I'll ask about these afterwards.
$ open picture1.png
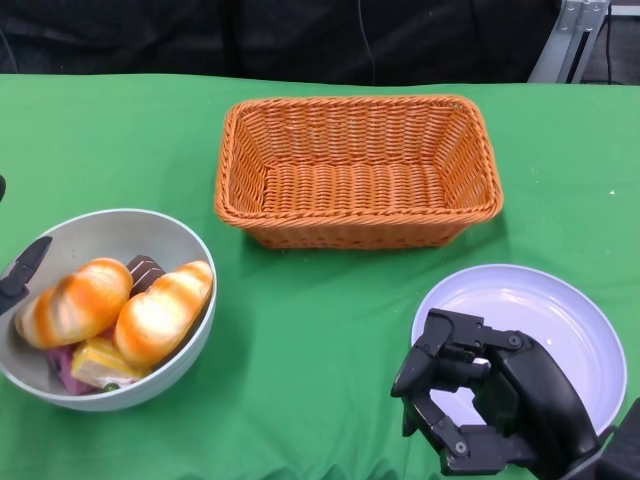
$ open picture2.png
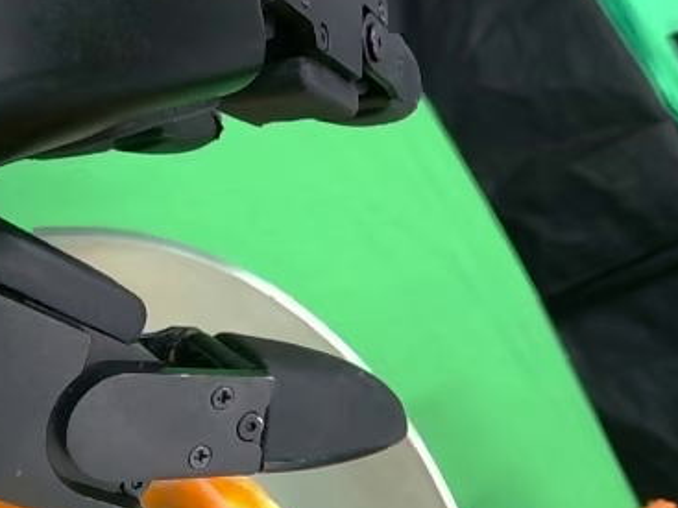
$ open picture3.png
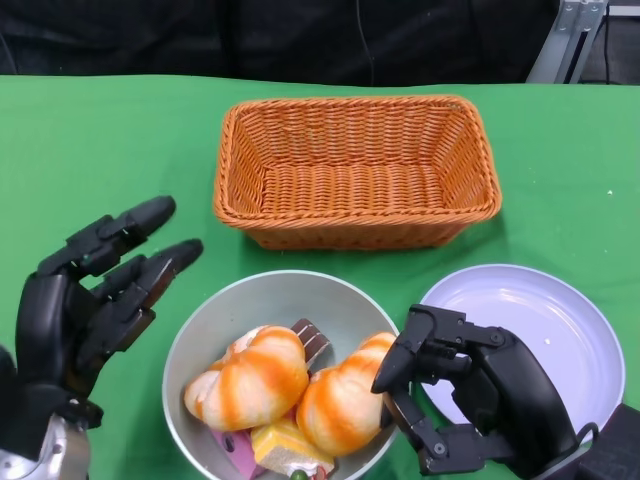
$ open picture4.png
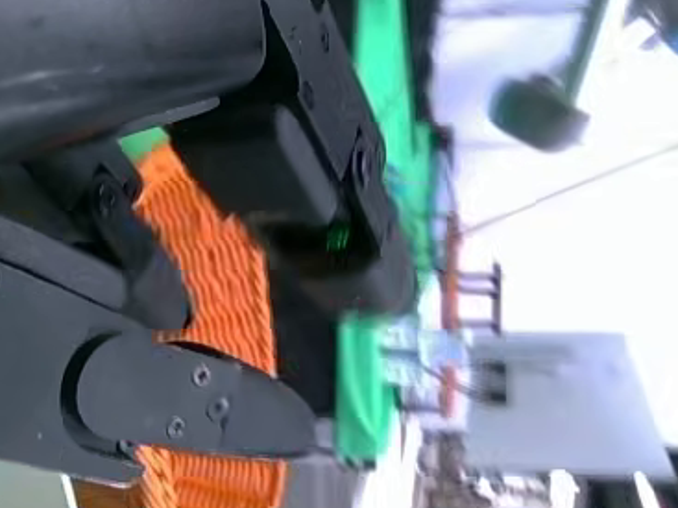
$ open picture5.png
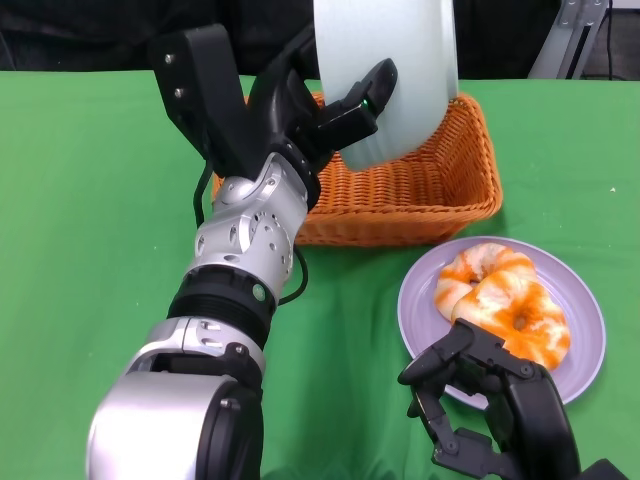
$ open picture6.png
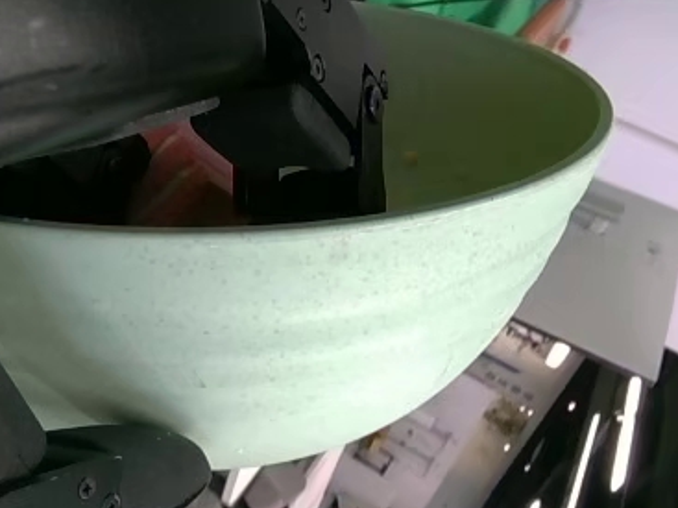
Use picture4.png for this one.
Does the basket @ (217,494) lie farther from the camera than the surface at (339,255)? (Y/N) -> Y
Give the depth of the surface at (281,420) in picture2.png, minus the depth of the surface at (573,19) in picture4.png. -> -1699 mm
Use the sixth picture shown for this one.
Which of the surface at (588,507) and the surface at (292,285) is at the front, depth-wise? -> The surface at (292,285)
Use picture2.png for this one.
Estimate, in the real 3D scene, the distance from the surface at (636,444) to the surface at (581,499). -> Around 373 mm
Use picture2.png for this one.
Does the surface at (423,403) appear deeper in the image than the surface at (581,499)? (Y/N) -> N
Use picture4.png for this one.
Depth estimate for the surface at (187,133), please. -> Around 113 mm
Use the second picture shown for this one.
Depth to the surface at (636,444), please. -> Around 789 mm
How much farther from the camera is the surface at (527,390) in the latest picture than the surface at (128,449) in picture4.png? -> 6186 mm
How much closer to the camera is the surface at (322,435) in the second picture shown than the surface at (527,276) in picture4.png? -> 2018 mm
